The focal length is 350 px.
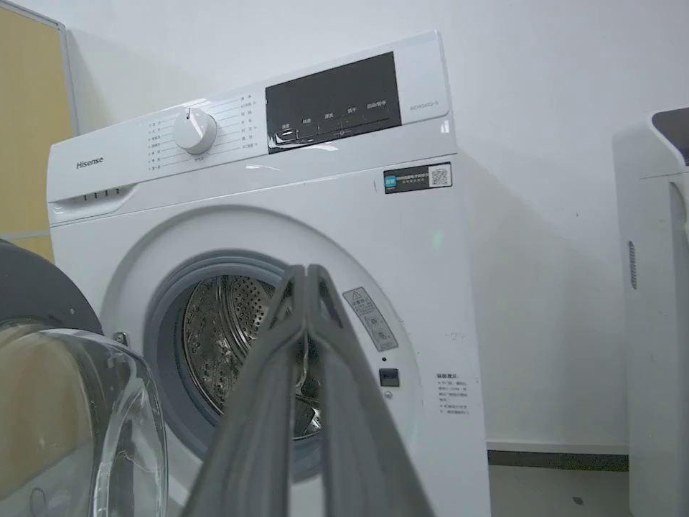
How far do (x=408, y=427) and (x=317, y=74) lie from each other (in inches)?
16.82

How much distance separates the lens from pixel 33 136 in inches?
36.13

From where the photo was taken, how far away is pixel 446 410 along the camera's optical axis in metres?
0.404

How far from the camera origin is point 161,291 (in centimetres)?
49.5

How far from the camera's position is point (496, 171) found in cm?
81.8

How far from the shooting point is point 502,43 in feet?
2.541

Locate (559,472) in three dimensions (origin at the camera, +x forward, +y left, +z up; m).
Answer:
(0.880, -0.503, -0.503)

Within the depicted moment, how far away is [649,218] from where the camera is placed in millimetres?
547

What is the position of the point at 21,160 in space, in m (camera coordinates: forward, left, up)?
(0.888, 0.923, 0.283)

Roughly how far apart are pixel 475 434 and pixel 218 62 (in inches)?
39.82

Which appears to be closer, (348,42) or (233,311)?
(233,311)

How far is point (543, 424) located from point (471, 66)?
834mm

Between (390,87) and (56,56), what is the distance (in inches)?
47.82

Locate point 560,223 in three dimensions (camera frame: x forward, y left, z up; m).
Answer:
(0.805, -0.455, 0.075)

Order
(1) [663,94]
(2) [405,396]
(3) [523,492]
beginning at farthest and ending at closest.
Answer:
(3) [523,492], (1) [663,94], (2) [405,396]

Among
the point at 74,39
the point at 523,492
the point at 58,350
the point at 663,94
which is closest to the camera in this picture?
the point at 58,350

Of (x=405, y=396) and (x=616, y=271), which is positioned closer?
(x=405, y=396)

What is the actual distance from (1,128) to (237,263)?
3.144 feet

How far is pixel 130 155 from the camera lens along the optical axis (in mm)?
475

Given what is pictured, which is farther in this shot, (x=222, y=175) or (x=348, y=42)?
(x=348, y=42)

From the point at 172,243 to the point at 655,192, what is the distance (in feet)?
2.205

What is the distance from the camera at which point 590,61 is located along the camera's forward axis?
74.8 cm

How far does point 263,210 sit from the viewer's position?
429mm
